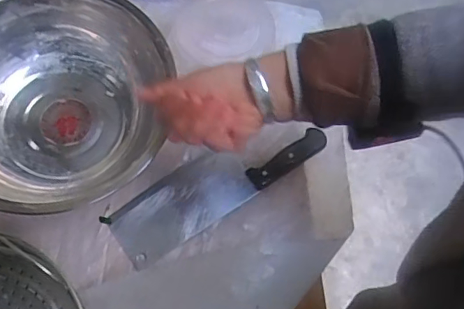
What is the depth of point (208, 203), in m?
0.619
